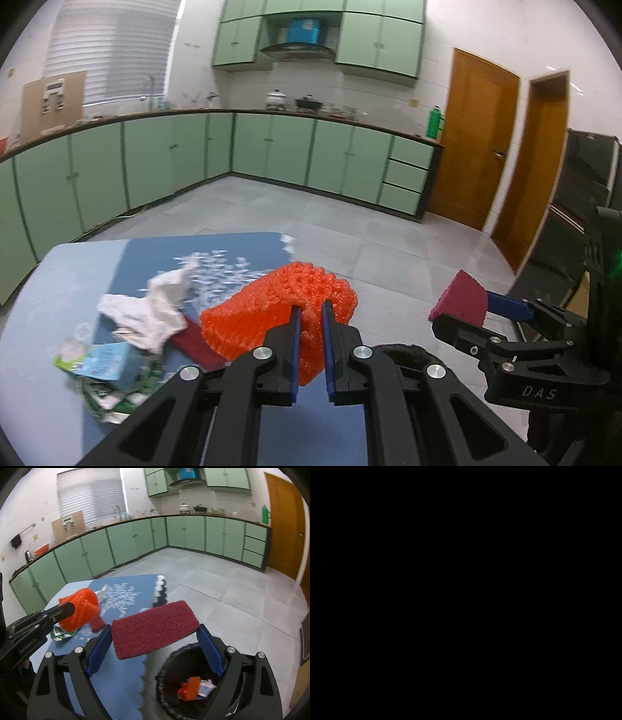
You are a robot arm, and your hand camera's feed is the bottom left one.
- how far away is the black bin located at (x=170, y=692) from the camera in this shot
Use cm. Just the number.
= 34.9
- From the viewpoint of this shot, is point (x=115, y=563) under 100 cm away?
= no
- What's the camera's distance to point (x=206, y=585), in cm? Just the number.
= 122.6
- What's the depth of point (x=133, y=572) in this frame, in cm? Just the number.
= 172.8
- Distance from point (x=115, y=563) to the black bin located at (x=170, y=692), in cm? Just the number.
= 190.5
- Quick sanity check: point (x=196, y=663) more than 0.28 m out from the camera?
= yes
